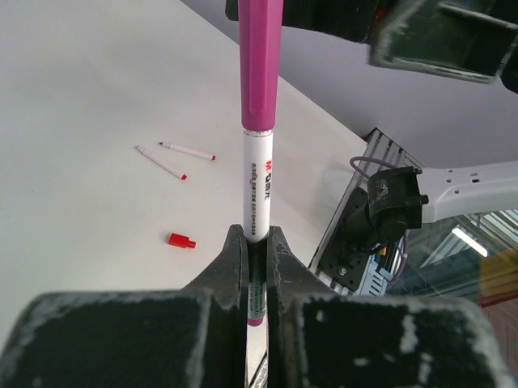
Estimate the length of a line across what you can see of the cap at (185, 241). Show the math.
True size ≈ 3.3 cm
Edge pixels: (170, 238), (195, 244)
Apparent size = √((195 − 170)² + (244 − 238)²) = 26 px
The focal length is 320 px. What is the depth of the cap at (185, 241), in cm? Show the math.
Depth = focal length × true size / apparent size = 320 × 3.3 / 26 = 40.6 cm
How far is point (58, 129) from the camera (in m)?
0.42
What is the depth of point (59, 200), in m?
0.38
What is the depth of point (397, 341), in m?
0.03
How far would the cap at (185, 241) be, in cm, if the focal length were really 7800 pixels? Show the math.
Depth = focal length × true size / apparent size = 7800 × 3.3 / 26 = 990.0 cm
